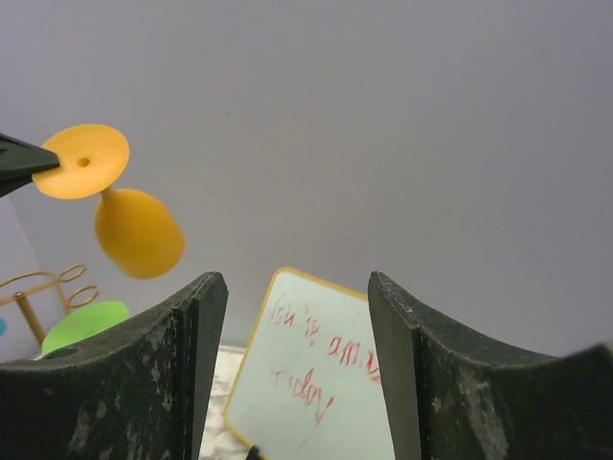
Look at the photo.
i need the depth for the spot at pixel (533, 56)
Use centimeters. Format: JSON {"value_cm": 47.2}
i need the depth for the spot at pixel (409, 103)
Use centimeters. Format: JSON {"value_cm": 52.5}
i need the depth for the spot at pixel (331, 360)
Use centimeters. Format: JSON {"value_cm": 54.0}
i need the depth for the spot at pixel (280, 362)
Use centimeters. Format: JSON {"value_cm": 59.0}
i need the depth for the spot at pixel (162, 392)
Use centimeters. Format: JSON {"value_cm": 8.6}
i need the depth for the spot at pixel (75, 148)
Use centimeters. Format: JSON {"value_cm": 30.7}
